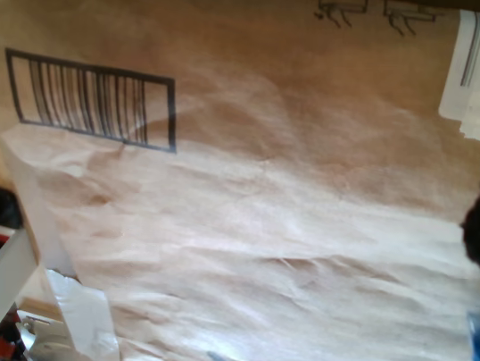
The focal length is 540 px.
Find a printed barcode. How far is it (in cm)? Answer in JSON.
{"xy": [90, 98], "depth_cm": 22.7}
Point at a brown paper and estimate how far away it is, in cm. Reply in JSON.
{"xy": [273, 205], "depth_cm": 24.8}
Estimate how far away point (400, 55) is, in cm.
18.7
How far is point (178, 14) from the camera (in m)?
0.202
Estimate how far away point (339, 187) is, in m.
0.223
